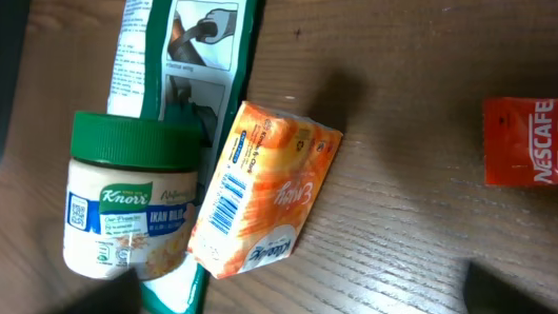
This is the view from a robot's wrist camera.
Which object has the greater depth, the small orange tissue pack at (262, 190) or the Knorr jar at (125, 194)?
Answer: Knorr jar
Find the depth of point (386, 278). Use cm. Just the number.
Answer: 15
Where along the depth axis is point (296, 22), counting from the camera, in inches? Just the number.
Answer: 7
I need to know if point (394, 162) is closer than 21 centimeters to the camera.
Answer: Yes
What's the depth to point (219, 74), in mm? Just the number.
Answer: 209
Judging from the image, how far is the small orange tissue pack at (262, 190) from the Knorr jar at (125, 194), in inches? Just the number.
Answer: 3
